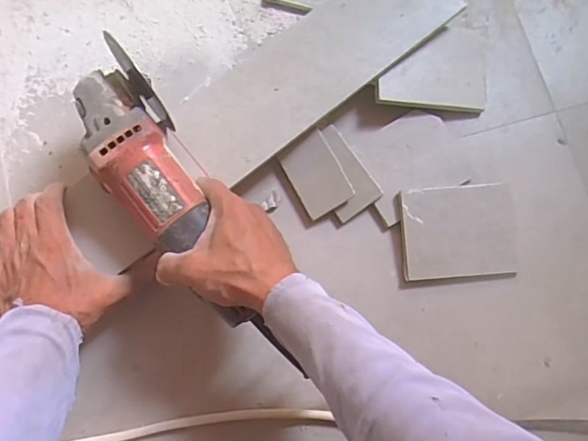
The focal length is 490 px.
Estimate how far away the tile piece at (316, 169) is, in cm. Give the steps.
Endpoints: (298, 143), (335, 208)
Physical size: about 7.9 cm
Size in pixels = sqrt((335 - 298)^2 + (208 - 143)^2) = 75 px
Depth = focal length * physical size / size in pixels = 490 * 7.9 / 75 = 51.6 cm
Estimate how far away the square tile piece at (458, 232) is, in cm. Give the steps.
Endpoints: (401, 232), (516, 232)
Physical size: about 11.7 cm
Size in pixels = 516 - 401 = 115 px
Depth = focal length * physical size / size in pixels = 490 * 11.7 / 115 = 49.9 cm
